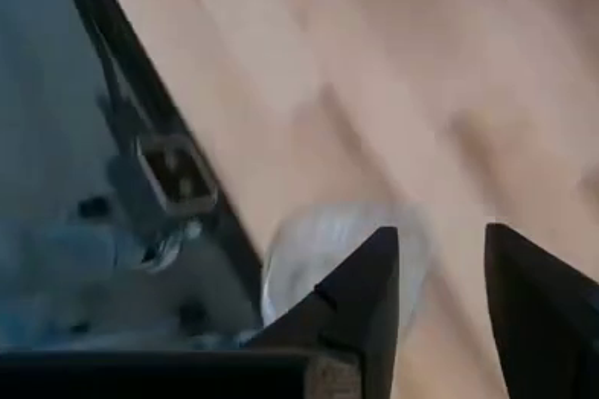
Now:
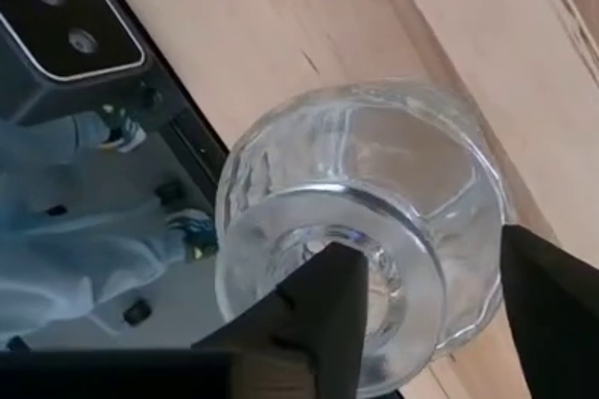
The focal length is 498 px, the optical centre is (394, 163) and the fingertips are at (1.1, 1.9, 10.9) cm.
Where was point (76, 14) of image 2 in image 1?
[183, 171]
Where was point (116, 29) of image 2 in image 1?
[200, 179]
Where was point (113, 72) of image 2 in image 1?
[198, 204]
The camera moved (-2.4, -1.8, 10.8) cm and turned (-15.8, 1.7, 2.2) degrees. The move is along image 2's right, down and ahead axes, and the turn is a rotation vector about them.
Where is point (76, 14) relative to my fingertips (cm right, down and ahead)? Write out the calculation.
In image 1: (183, 171)
Lens distortion: small
Without the rotation = (183, 171) rotated by (15.8, -1.7, -2.2) degrees = (156, 39)
Shift in x = 156 - 76 = 80 px
Pixels from centre = 156 - 394 = -238 px
Depth = (focal length · move right - pixels from centre · move ahead) / shift = (498 · (-2.4) - (-238) · 10.8) / 80 = (-1195.2 - (-2570.4)) / 80 = 1375.2 / 80 = 17.2 cm
Right of the camera ≈ -11.2 cm
Down from the camera ≈ -5.2 cm
Offset = (right, down, depth) - fingertips = (-11.2, -5.2, 17.2) - (1.1, 1.9, 10.9) = (-12.3, -7.1, 6.3) cm
Would closing now pinch that exact spot? no
